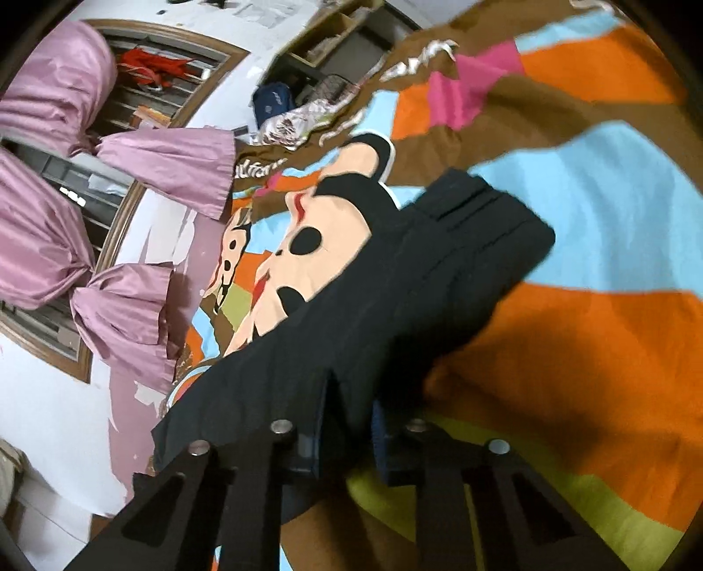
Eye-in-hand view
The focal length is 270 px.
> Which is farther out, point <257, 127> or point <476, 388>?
Point <257, 127> is further away.
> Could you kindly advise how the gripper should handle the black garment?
Please pinch a fold of it gently and lift slowly so that it doesn't drag the cover beneath it.
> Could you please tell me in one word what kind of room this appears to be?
Bedroom
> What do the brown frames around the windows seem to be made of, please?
Most likely wood
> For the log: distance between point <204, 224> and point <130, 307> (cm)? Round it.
Somewhere around 44 cm.
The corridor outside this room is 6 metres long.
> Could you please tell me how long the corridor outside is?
The corridor outside is 6 metres long.
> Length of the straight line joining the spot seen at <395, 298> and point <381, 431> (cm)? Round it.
Close to 7 cm.
